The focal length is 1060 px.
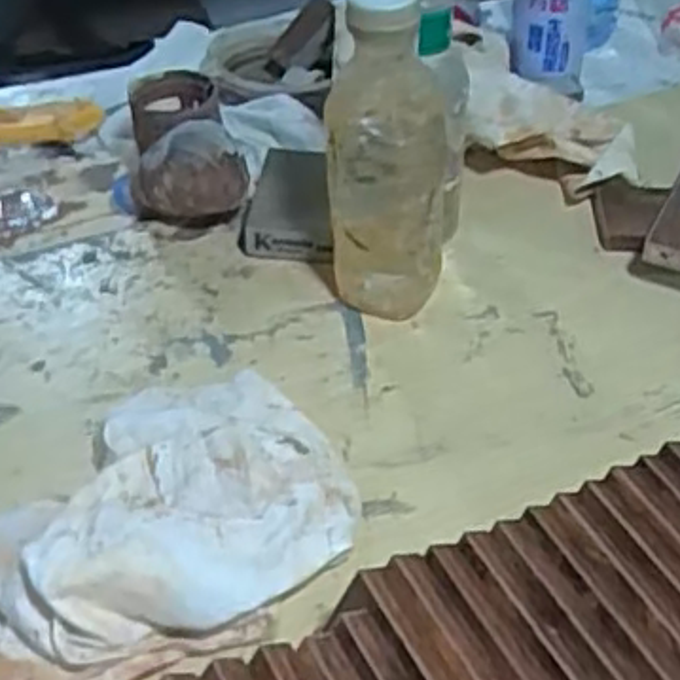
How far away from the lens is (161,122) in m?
0.785

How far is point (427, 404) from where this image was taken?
0.635m

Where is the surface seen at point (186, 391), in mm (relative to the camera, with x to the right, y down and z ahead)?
(-89, 30, 641)

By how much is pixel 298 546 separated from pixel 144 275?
271 mm

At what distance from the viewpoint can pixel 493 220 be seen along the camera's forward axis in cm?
78.6

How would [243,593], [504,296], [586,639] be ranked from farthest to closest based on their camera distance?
1. [504,296]
2. [243,593]
3. [586,639]

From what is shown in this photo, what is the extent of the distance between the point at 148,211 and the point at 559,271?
0.294 m

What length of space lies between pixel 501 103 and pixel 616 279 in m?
0.155

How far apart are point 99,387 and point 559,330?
28.9 centimetres

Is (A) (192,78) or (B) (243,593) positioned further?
(A) (192,78)

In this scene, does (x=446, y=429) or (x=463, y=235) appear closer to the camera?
(x=446, y=429)

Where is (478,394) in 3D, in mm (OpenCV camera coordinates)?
(85, 34, 645)

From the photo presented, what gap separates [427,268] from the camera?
66.6 centimetres

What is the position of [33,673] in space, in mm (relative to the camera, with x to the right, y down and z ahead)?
(-136, 149, 491)

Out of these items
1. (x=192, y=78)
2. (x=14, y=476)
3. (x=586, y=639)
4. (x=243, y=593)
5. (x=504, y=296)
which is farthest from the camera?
(x=192, y=78)

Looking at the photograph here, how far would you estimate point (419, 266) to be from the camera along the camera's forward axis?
2.174 ft

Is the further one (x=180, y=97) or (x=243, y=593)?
(x=180, y=97)

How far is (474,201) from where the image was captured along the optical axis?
0.802m

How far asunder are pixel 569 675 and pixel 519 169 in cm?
47.1

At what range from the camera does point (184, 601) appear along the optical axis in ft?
1.652

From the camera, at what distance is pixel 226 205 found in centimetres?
77.0

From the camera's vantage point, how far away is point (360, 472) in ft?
1.982

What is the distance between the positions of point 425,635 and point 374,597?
0.028 m
